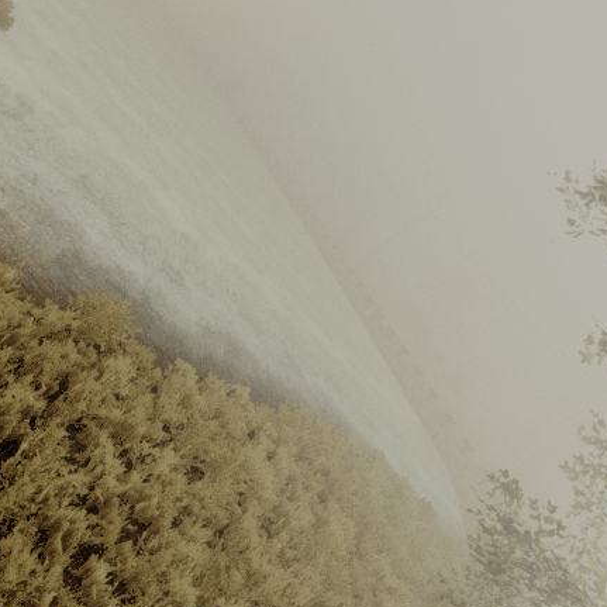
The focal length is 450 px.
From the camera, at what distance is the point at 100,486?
4.69 metres

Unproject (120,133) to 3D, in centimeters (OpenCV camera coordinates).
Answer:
(-626, -584, 1469)

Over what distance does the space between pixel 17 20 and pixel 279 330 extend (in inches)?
479

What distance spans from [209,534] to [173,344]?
352 centimetres

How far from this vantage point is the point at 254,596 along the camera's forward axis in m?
5.66

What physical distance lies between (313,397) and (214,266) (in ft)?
16.0

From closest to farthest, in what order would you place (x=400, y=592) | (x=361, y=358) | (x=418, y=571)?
1. (x=400, y=592)
2. (x=418, y=571)
3. (x=361, y=358)

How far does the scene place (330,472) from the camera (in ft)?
33.7

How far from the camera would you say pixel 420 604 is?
984cm

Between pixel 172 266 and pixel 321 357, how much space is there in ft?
27.3

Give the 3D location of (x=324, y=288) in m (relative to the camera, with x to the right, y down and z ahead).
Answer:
(1.38, -1.17, 30.92)

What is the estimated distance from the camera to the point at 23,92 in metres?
10.0

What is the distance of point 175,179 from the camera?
16755 millimetres

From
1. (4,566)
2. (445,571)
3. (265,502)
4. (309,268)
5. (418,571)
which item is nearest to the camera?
(4,566)

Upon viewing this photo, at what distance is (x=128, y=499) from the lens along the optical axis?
5.29m

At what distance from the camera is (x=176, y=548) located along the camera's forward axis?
16.8 feet

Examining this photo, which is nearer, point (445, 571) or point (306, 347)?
point (445, 571)

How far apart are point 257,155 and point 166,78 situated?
687 inches

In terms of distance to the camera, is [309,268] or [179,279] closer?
[179,279]

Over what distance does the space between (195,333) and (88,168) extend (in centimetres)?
489

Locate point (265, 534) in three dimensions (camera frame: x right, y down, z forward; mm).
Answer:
(-567, 3292, 6784)

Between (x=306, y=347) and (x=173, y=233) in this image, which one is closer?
(x=173, y=233)

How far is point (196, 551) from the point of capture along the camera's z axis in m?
5.27
